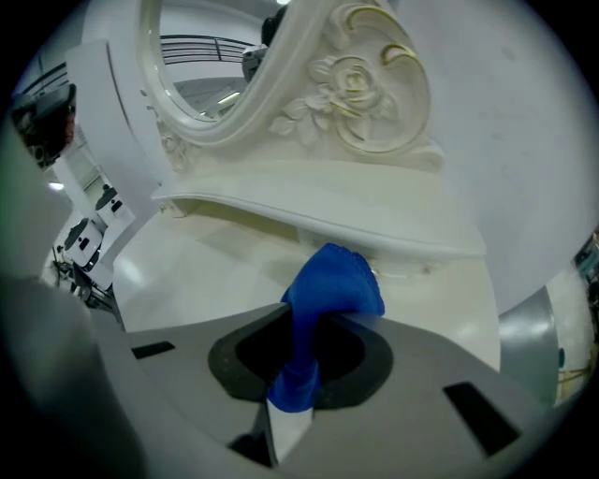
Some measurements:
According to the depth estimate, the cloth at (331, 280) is ten centimetres from the camera.
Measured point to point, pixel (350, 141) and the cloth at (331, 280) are seventeen centimetres apart.
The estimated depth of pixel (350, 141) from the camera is sixteen centimetres.
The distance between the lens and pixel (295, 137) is nineteen centimetres.
